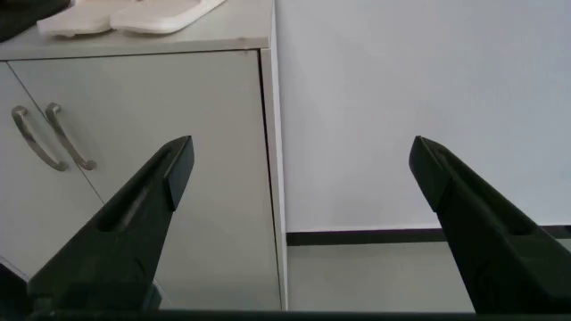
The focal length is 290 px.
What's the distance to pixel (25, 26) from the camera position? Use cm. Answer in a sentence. Pixel (25, 26) appears at a camera distance of 32.5 cm.
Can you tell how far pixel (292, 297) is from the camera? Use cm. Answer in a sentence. The z-distance from the camera to pixel (292, 297) is 65.2 cm.
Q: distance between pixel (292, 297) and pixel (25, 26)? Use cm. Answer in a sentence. A straight line from pixel (292, 297) to pixel (25, 26) would be 64.2 cm long.
